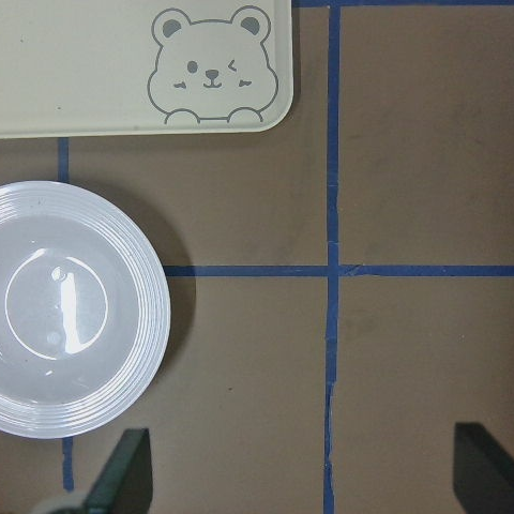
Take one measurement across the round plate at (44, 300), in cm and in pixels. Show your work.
Physical size ≈ 22.3 cm
Edge pixels: (43, 182), (43, 437)
Size in the image = 437 - 182 = 255 px
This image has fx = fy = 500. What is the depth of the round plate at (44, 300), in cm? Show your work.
Depth = focal length × physical size / size in the image = 500 × 22.3 / 255 = 43.7 cm
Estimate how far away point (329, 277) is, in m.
0.448
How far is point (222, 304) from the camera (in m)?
0.452
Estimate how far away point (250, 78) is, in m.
0.436
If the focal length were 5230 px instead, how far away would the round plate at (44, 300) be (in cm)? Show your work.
Depth = focal length × physical size / size in the image = 5230 × 22.3 / 255 = 457.4 cm
